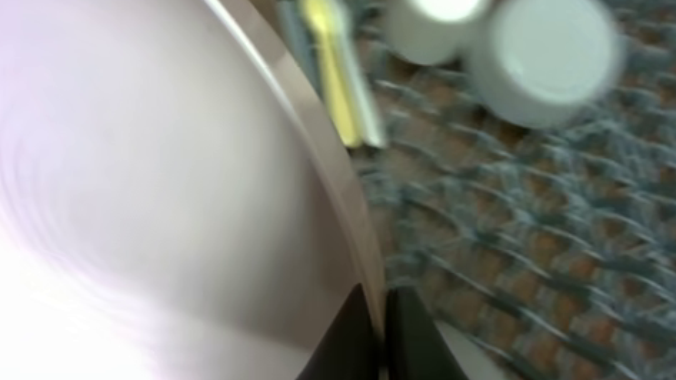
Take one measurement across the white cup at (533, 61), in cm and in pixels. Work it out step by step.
Physical size: about 11.5 cm
Endpoints: (482, 99), (607, 8)
Size in the image = sqrt((607 - 482)^2 + (99 - 8)^2) = 155 px
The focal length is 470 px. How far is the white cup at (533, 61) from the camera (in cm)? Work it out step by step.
Depth = focal length * physical size / size in the image = 470 * 11.5 / 155 = 34.9 cm
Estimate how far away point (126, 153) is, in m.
0.113
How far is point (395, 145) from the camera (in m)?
0.408
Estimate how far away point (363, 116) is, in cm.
35.9
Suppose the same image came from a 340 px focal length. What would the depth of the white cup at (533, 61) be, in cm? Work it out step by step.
Depth = focal length * physical size / size in the image = 340 * 11.5 / 155 = 25.2 cm
